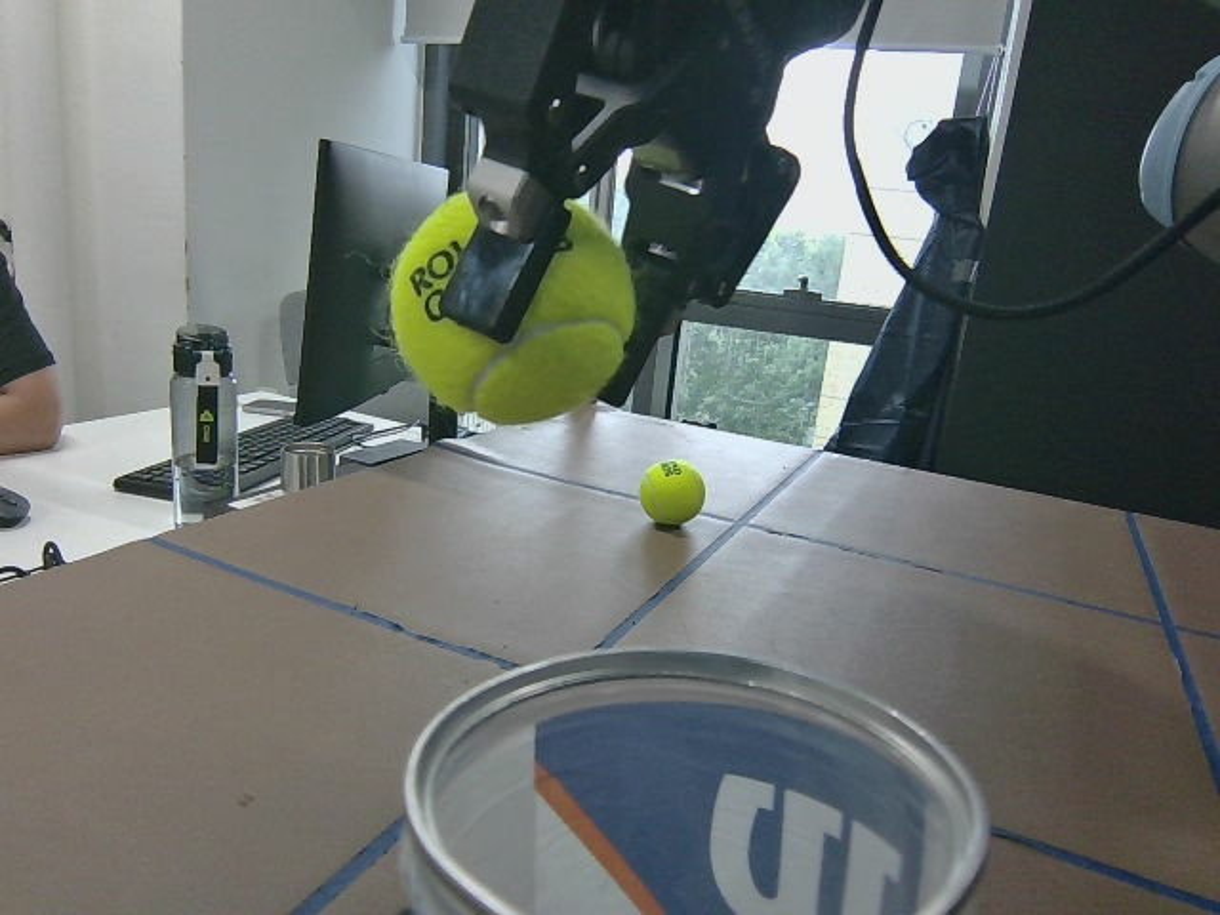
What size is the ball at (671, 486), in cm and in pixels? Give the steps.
Real size ≈ 6.5 cm
Opposite edges: (671, 460), (671, 525)
Size in the image = 525 - 460 = 65 px
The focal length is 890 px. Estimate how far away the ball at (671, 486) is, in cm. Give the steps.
Depth = focal length × real size / size in the image = 890 × 6.5 / 65 = 89.0 cm
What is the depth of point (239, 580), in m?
0.689
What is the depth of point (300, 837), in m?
0.423
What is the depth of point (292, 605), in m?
0.655
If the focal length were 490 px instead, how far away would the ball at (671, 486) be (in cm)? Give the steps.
Depth = focal length × real size / size in the image = 490 × 6.5 / 65 = 49.0 cm
